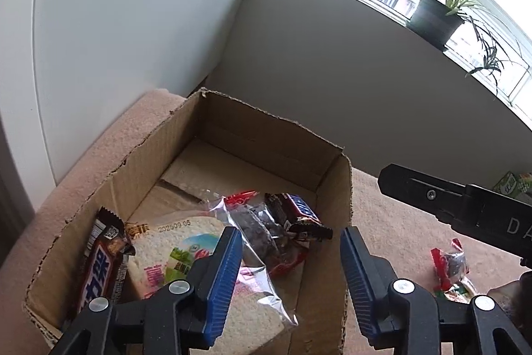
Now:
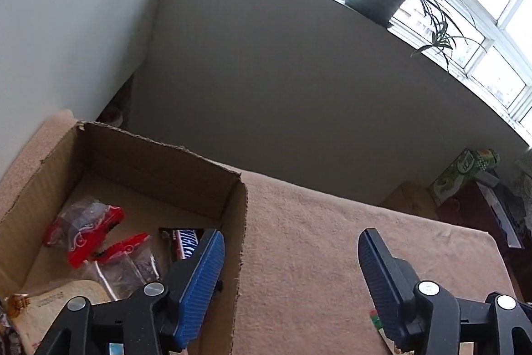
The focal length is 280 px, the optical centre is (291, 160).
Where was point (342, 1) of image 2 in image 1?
[404, 23]
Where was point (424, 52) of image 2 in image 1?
[475, 75]
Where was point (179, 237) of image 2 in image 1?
[290, 198]
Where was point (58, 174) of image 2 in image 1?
[177, 129]
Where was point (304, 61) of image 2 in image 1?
[368, 77]
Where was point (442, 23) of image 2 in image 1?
[493, 48]
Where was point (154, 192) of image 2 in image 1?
[260, 161]
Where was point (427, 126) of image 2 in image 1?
[474, 147]
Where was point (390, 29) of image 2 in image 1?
[445, 53]
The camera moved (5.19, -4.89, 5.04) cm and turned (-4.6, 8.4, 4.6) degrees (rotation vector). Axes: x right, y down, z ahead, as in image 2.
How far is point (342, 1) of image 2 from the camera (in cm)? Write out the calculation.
In image 1: (404, 23)
Lens distortion: too large to triangulate
Estimated depth: about 63.5 cm
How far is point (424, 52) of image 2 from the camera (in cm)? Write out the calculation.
In image 1: (475, 75)
Lens distortion: too large to triangulate
Estimated depth: about 70.0 cm
